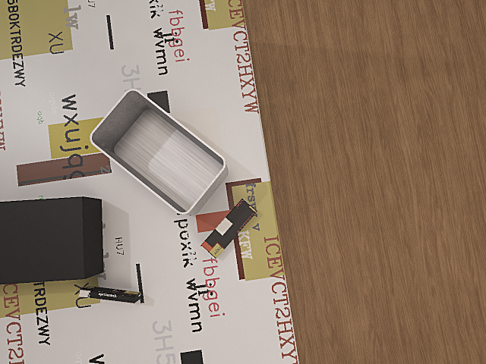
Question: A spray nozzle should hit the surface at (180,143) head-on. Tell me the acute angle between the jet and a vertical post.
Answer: Approximately 0 degrees

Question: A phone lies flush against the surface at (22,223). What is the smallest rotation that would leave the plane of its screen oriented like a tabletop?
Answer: Approximately 0 degrees

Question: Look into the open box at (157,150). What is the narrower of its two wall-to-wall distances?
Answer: Approximately 5.9 cm

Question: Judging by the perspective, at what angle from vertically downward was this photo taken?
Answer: Approximately 6 degrees

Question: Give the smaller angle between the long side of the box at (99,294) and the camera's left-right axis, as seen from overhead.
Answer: Approximately 7 degrees

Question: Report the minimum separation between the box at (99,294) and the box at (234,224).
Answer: Approximately 7.6 cm

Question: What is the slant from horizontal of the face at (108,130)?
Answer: Approximately 90 degrees

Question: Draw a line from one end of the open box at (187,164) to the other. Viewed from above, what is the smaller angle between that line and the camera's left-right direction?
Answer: Approximately 38 degrees

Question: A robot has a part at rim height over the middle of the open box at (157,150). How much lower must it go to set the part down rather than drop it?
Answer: Approximately 5.7 cm

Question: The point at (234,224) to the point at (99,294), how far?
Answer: Approximately 14.3 cm

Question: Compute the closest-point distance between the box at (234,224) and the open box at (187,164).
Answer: Approximately 2.4 cm

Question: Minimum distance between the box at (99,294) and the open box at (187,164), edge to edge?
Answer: Approximately 9.0 cm

